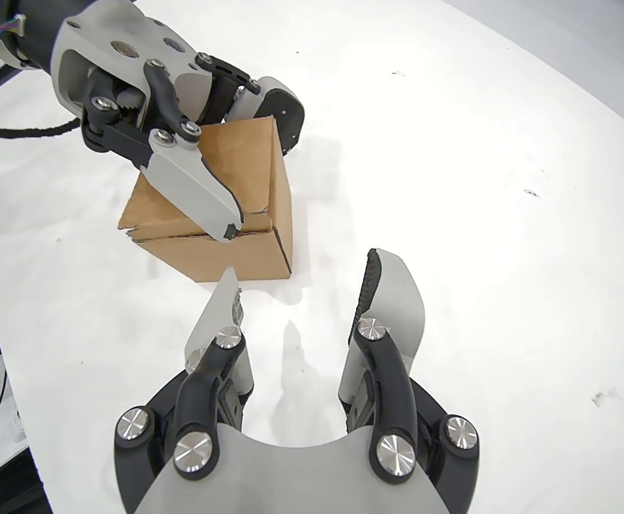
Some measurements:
Operator: Give me the depth of the carton seen at [239, 254]. Use inches. Just the number.
Robot: 6.9
Operator: What depth would a depth sensor at the camera report for the spot at pixel [182, 221] (inches)? Just the number.
Robot: 5.6
Operator: Distance of the spot at pixel [185, 289] from the lens (inches)? Just the number.
Robot: 8.8
